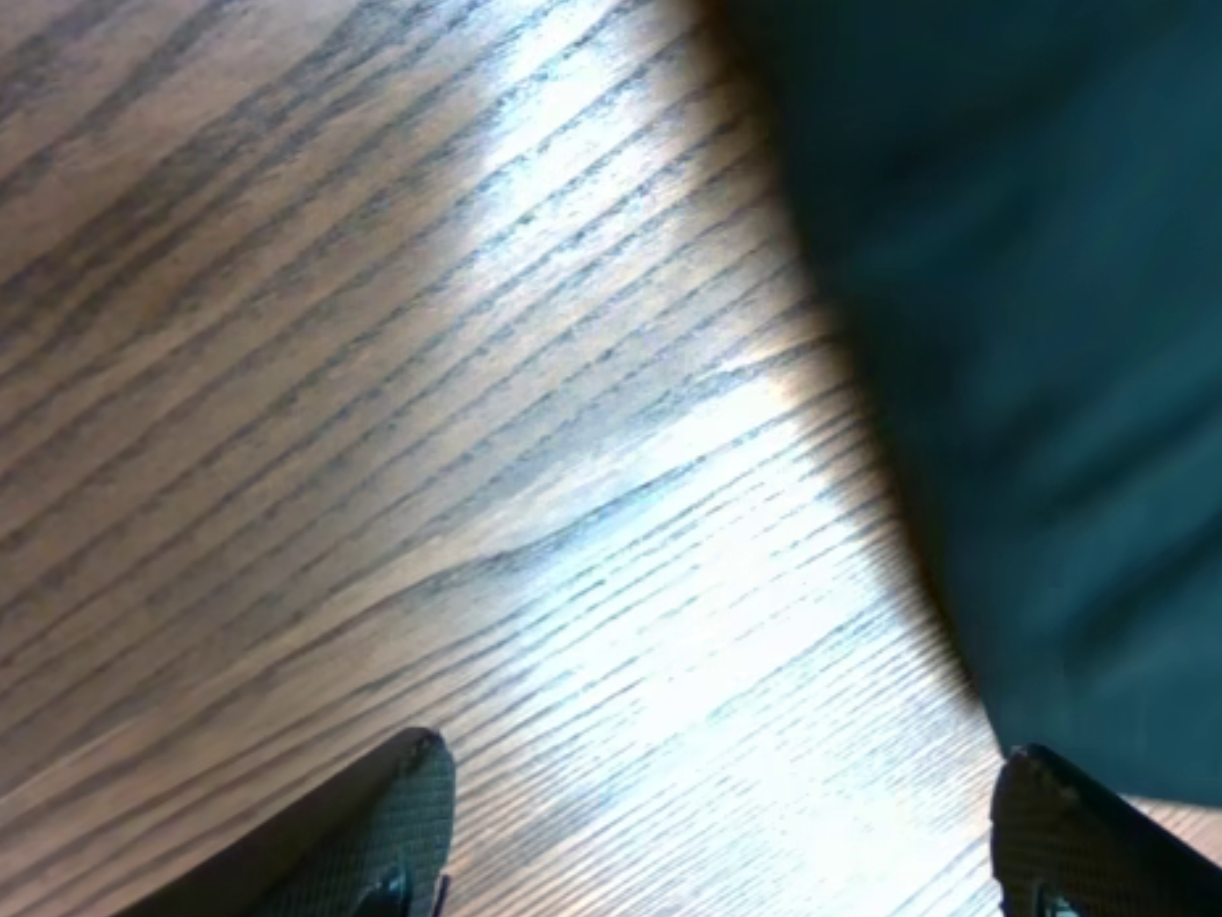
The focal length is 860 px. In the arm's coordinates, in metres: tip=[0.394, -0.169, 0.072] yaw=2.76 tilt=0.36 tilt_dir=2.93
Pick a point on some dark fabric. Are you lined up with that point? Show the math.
Dark fabric: pixel (1186, 217)
Going straight down, the gripper lands at: (578, 495)
Offset right in the image ≈ 0.134 m
Offset up in the image ≈ 0.050 m
Image right, in the arm's axes = (cos(yaw), sin(yaw)) = (cos(2.76), sin(2.76)) = (-0.928, 0.372)
Image up, in the arm's axes = (-sin(yaw), cos(yaw)) = (-0.372, -0.928)
Move = offset right × image right + offset up × image up = 0.134 × (-0.928, 0.372) + 0.050 × (-0.372, -0.928) = (-0.143, 0.003) m
Target = tip + move = (0.394, -0.169) + (-0.143, 0.003) = (0.251, -0.166) m
Length of the move = √((-0.143)² + 0.003²) = 0.143 m
Lined up (within 0.02 m)? 0.143 ≥ 0.02, so no
